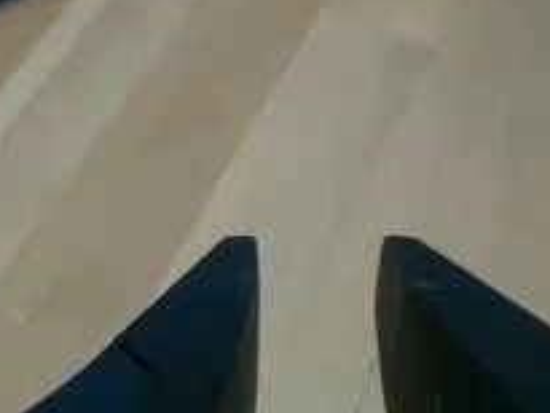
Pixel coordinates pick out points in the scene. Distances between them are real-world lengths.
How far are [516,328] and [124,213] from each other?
0.772 ft

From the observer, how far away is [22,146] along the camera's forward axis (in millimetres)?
317

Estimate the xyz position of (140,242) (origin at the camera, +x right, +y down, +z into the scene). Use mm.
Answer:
(-46, 12, 299)

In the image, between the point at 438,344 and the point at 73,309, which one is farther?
the point at 73,309

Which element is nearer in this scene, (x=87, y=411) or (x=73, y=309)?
(x=87, y=411)

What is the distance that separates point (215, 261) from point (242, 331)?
0.016 m

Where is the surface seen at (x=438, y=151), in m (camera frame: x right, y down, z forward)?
(0.060, -0.021, 0.322)

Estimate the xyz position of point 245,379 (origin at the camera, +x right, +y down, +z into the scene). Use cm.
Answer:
(-0.3, 1.7, 8.6)

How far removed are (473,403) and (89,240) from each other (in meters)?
0.239

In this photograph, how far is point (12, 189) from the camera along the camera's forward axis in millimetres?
307

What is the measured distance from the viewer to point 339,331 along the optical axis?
285 mm

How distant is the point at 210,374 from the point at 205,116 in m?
0.260

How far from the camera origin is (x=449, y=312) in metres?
0.084

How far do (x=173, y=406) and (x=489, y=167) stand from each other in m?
0.269

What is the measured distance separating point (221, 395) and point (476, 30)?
30.9 centimetres

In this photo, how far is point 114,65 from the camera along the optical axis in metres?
0.336

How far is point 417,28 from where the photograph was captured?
1.156 ft

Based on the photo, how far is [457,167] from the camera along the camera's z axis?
0.319 m

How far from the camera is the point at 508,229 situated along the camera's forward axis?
307 mm

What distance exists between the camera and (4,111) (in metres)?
0.324
